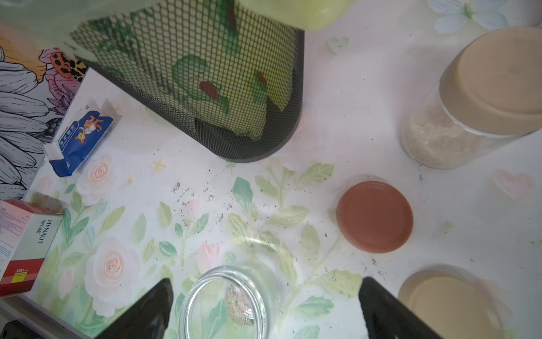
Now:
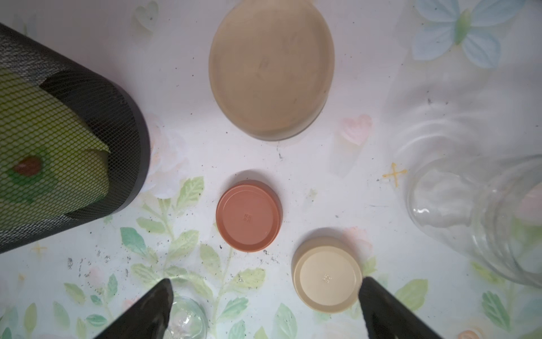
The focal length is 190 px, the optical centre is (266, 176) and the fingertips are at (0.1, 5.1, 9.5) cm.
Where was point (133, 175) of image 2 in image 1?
[274, 139]
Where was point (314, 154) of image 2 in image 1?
[459, 189]
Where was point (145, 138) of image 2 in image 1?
[298, 117]
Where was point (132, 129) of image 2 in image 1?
[297, 105]
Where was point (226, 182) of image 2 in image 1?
[356, 178]
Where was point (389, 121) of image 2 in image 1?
out of view
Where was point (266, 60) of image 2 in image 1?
[515, 69]
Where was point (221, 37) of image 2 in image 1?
[483, 43]
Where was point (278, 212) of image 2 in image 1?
[410, 224]
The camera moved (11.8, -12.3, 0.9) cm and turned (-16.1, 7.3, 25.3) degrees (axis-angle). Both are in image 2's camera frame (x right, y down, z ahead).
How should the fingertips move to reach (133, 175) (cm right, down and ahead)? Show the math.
In image 1: (274, 139)
Lens distortion: small
With the camera's turn undone = (274, 139) rotated by (16.1, -7.3, -25.3) degrees = (219, 86)
Shift in y = 86 - 175 = -89 px
Pixels from centre = 86 - 176 = -90 px
Depth = (focal length × move down - pixels from centre × move ahead) / shift = (190 × (-12.3) - (-90) × 0.9) / (-89) = (-2337 - (-81)) / (-89) = -2256 / (-89) = 25.3 cm
Right of the camera = (x - centre x) × depth / focal length = (133 - 266) × 25.3 / 190 = -17.7 cm
Down from the camera = (y - centre y) × depth / focal length = (175 - 176) × 25.3 / 190 = -0.1 cm
From the fingertips = (right, down, depth) - fingertips = (-17.7, -0.1, 25.3) - (0.1, 5.1, 9.5) = (-17.8, -5.2, 15.8) cm
Is that point where the fingertips would close? no
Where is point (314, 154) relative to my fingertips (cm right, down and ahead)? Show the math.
In image 1: (459, 189)
Lens distortion: small
With the camera's turn undone = (459, 189) rotated by (16.1, -7.3, -25.3) degrees = (405, 61)
Shift in y = 61 - 154 = -93 px
Pixels from centre = 61 - 176 = -115 px
Depth = (focal length × move down - pixels from centre × move ahead) / shift = (190 × (-12.3) - (-115) × 0.9) / (-93) = (-2337 - (-103.5)) / (-93) = -2233.5 / (-93) = 24.0 cm
Right of the camera ≈ 6.1 cm
Down from the camera ≈ -2.6 cm
From the fingertips = (right, down, depth) - fingertips = (6.1, -2.6, 24.0) - (0.1, 5.1, 9.5) = (6.0, -7.7, 14.5) cm
Is that point where the fingertips would close? no
